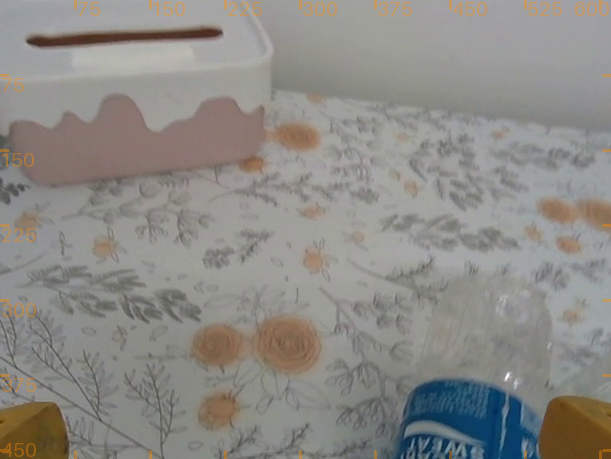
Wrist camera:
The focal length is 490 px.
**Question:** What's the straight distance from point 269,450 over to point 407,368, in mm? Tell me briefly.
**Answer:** About 94 mm apart.

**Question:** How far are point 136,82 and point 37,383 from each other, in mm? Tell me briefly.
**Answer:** Just about 188 mm.

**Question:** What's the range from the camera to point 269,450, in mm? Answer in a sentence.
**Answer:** I'd estimate 245 mm.

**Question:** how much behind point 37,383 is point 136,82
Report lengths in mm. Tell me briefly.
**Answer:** Close to 60 mm.

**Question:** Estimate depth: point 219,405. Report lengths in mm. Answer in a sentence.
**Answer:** It's 257 mm away.

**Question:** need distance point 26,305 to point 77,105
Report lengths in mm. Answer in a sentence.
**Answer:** It comes to 127 mm.

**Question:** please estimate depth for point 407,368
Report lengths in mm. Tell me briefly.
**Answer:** 288 mm from the camera.

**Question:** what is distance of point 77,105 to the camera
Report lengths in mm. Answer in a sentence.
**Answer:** It's 307 mm away.

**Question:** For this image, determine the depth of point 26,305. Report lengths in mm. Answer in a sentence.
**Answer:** That's 281 mm.

